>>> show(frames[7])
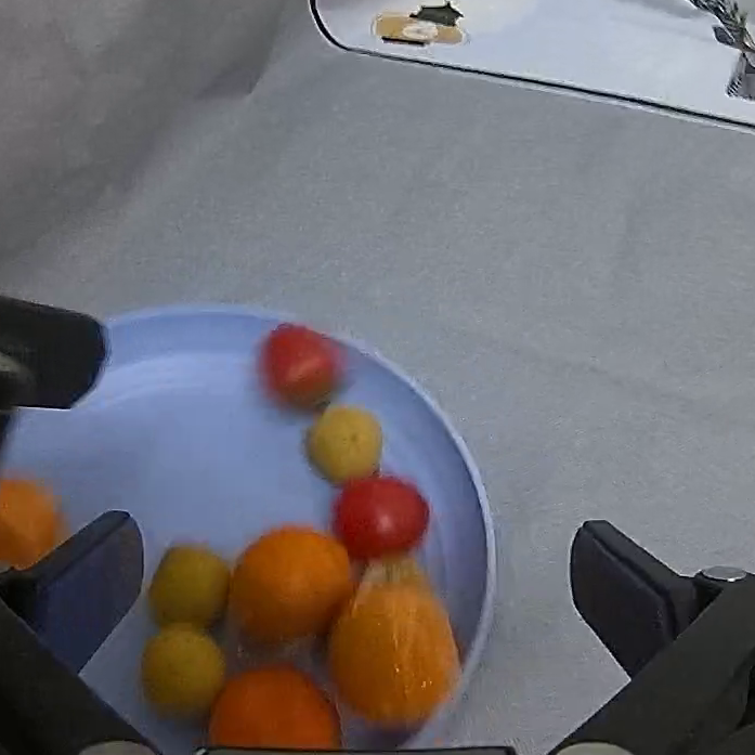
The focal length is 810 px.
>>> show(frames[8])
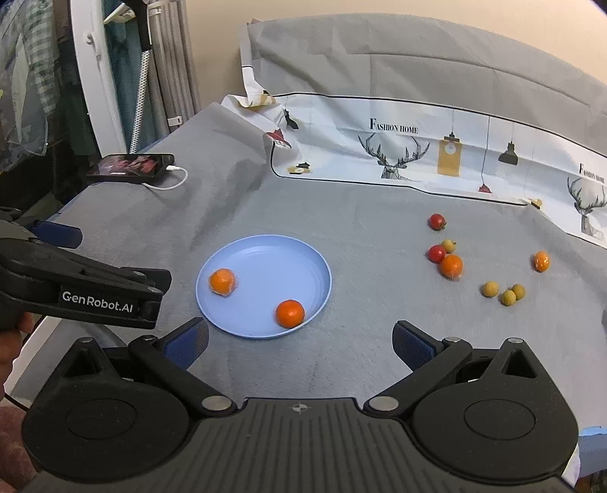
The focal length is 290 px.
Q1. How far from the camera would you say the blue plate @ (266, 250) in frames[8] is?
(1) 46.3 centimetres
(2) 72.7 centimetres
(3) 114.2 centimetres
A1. 1

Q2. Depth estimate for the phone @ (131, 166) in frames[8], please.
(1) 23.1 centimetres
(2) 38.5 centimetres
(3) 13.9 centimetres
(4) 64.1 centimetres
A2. 2

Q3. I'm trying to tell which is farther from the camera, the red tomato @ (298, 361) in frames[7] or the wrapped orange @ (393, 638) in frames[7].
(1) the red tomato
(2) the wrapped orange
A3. 1

